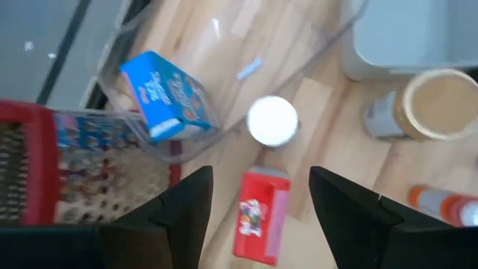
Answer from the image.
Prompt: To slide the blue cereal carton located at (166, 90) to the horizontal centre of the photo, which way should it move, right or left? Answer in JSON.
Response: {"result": "right"}

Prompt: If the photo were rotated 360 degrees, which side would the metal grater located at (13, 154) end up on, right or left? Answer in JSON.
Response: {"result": "left"}

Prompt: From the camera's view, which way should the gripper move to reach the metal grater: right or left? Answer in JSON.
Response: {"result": "left"}

